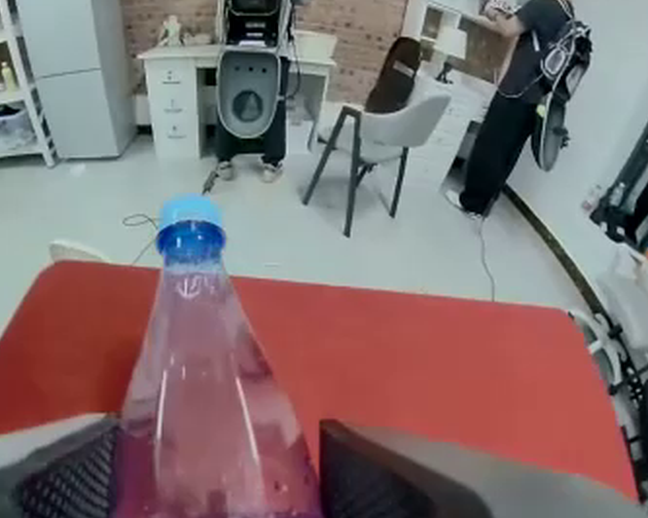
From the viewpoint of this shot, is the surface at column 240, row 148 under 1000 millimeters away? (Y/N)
N.
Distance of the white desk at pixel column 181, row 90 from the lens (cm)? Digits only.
159.3
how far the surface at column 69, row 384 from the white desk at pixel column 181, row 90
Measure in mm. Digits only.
1978
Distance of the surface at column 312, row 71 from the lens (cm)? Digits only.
170.6
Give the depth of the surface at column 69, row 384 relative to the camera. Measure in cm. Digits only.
15.5
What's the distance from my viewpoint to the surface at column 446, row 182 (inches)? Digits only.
100.7
